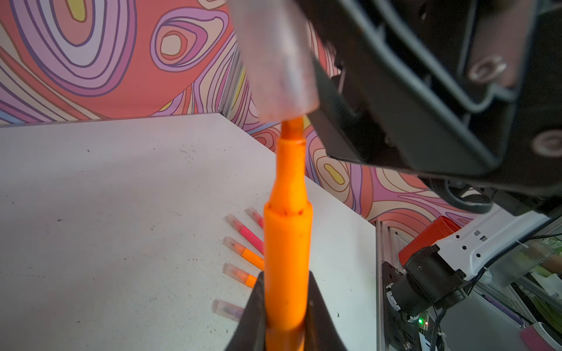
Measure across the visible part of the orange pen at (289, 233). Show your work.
True size: about 1.4 cm
Opposite edges: (264, 233), (310, 233)
Size in the image = 310 - 264 = 46 px
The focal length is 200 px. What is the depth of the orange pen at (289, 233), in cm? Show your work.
Distance = focal length * true size / size in the image = 200 * 1.4 / 46 = 6.1 cm
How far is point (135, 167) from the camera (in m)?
0.392
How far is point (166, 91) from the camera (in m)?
0.589
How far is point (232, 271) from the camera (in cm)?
31.2
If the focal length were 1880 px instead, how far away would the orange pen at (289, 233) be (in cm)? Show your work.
Distance = focal length * true size / size in the image = 1880 * 1.4 / 46 = 57.2 cm
